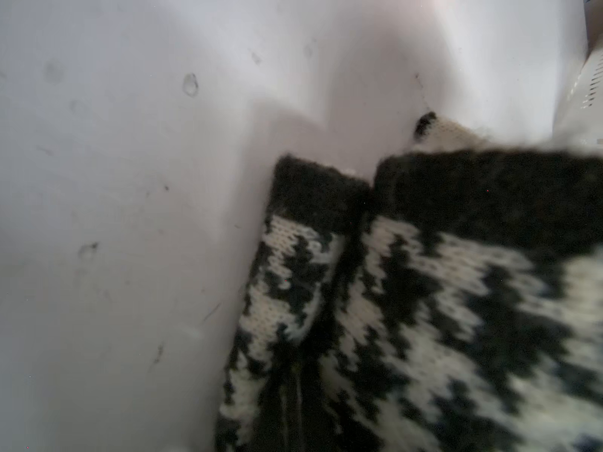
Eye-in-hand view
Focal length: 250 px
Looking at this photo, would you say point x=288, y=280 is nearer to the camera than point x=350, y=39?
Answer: yes
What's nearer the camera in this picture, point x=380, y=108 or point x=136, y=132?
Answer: Point x=136, y=132 is in front.
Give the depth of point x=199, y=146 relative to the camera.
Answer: I'd say 0.070 meters.
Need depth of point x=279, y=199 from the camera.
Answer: It's 0.073 meters away.
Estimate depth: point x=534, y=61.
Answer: 0.223 meters.
